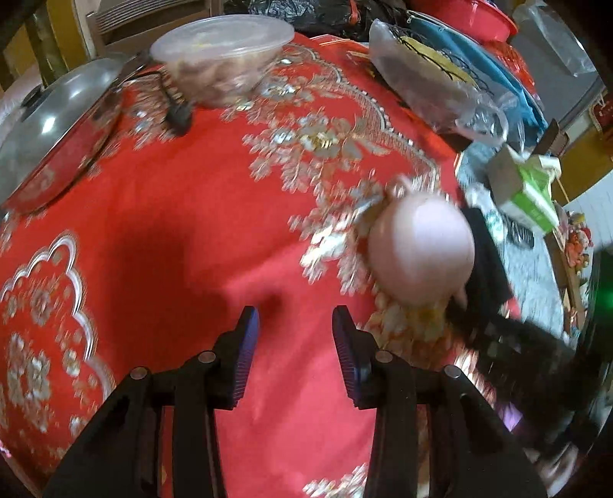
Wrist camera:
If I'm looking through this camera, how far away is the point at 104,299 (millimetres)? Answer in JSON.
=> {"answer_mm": 158}
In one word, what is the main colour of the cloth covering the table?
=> Red
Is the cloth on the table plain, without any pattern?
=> No, it has a floral pattern.
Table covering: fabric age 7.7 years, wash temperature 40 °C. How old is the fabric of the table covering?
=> 7.7 years
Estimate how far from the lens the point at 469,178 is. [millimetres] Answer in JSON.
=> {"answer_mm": 276}
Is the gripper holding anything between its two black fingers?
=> No, the gripper's fingers are open and empty.
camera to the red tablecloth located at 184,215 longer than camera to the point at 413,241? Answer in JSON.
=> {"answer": true}
